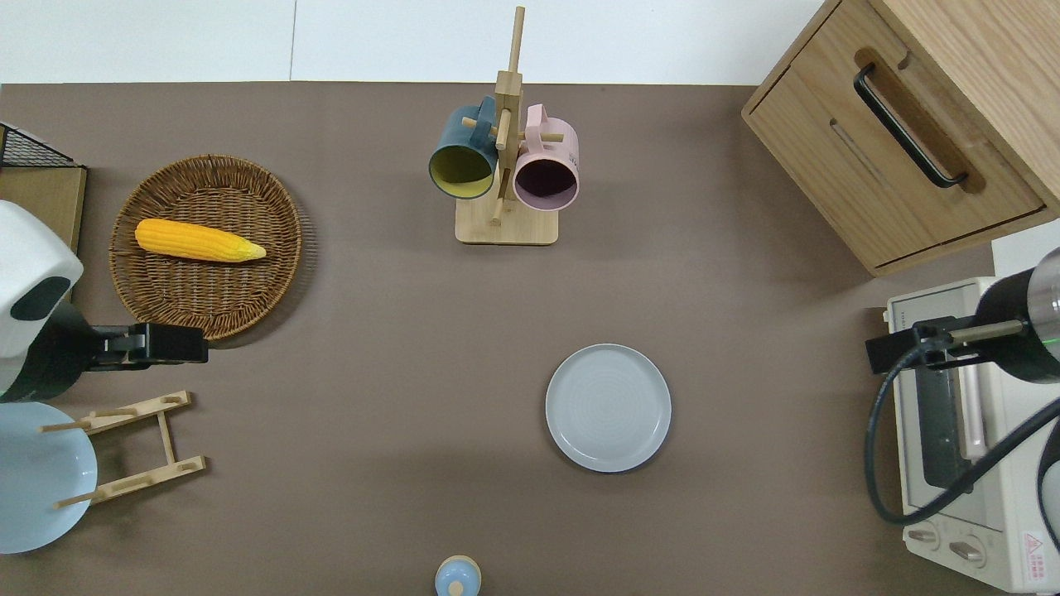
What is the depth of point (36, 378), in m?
0.36
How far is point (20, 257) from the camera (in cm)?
32.5
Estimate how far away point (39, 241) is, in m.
0.33
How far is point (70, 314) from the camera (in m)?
0.39
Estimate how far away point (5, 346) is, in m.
0.33
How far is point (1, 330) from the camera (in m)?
0.32
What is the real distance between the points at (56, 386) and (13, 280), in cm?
9.7
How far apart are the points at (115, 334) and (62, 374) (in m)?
0.04
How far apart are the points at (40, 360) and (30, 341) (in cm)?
2.6
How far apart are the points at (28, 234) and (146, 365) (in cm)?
14.6
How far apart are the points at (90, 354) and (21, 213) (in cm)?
10.7
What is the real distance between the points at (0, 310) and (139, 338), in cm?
9.9
